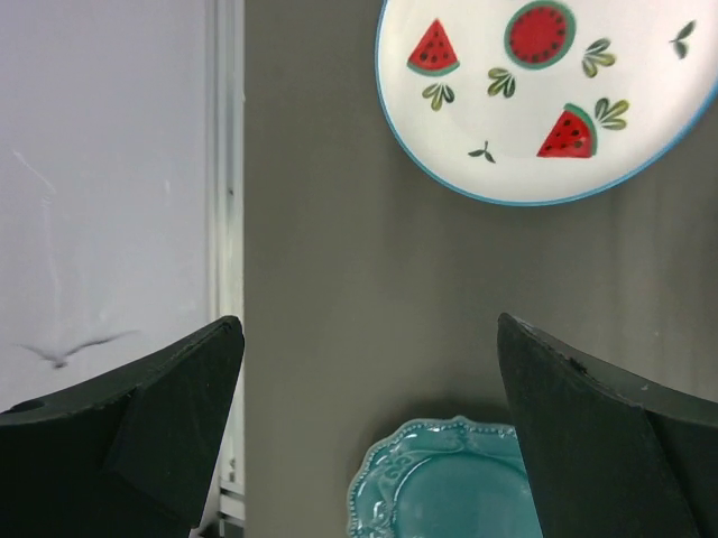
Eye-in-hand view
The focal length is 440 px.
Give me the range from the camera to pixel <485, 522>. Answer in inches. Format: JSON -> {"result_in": 12.9}
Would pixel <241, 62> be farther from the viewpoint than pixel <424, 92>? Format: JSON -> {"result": true}
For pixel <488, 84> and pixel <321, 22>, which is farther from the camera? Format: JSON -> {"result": "pixel <321, 22>"}
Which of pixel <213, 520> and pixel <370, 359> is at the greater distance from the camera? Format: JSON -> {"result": "pixel <213, 520>"}
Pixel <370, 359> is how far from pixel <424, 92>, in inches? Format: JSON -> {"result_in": 8.1}
